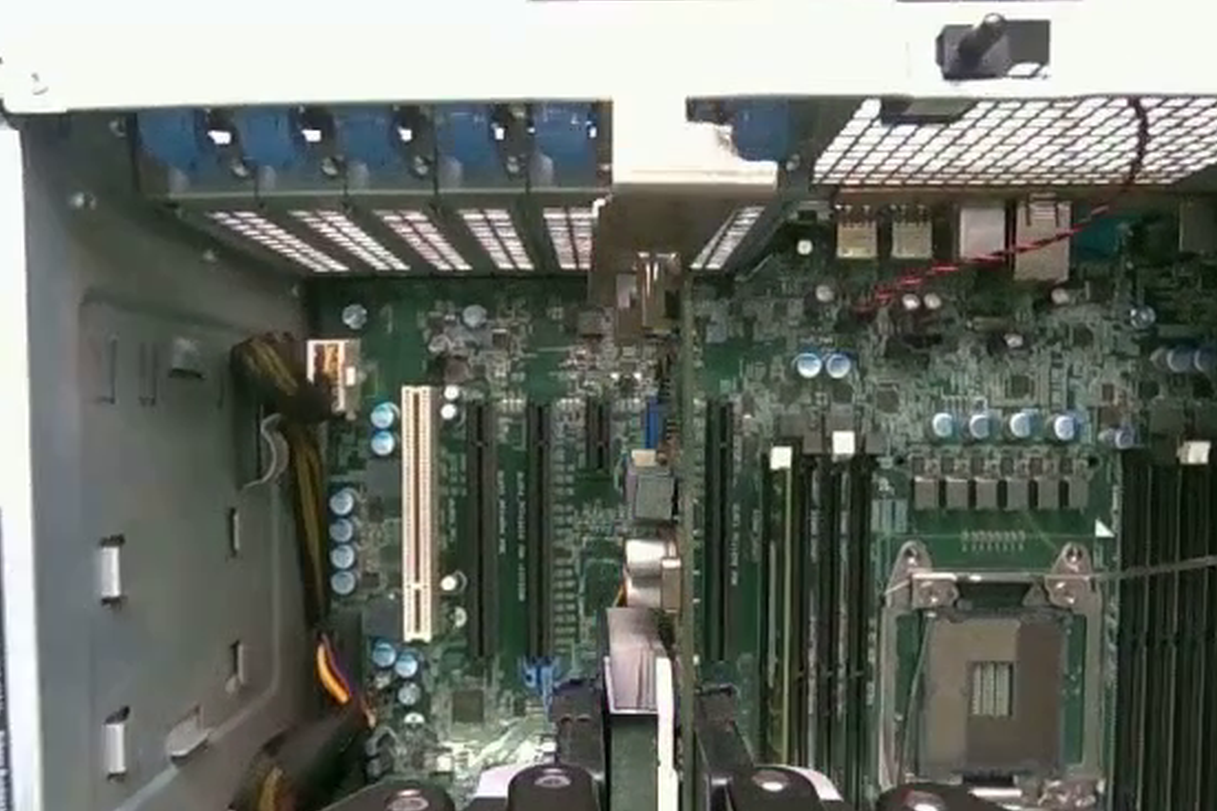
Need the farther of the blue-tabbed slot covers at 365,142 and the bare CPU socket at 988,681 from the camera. the bare CPU socket
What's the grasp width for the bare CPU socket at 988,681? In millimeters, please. 76 mm
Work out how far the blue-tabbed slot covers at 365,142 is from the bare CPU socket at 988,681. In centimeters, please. 26.1 cm
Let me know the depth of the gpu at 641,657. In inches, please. 5.7 in
